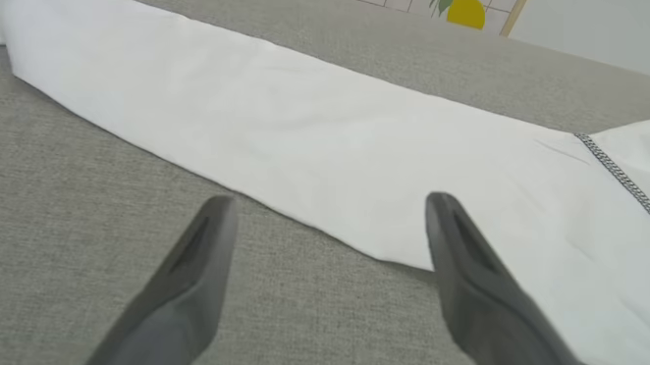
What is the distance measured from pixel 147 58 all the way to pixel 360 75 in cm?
12.2

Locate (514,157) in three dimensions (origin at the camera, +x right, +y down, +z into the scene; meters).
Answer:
(0.106, -0.014, 0.268)

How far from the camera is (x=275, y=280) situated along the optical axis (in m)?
0.18

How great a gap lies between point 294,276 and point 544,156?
174 mm

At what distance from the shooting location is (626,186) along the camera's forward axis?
0.28 meters

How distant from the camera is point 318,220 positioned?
0.20 meters

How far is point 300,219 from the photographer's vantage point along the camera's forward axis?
0.653 feet

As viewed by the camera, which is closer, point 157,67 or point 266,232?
point 266,232

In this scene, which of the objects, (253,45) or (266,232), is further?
(253,45)

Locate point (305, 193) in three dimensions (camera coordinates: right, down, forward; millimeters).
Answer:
(-8, 5, 209)

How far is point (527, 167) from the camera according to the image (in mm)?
264

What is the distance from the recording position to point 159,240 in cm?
17.7

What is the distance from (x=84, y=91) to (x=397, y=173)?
0.501 ft

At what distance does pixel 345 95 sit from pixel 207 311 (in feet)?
0.66

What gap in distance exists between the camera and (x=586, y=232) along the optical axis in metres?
0.24

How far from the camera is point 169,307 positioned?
3.00 inches

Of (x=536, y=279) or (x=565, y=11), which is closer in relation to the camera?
(x=536, y=279)

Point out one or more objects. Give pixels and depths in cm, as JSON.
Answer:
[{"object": "sleeve", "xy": [234, 86], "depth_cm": 24.9}]
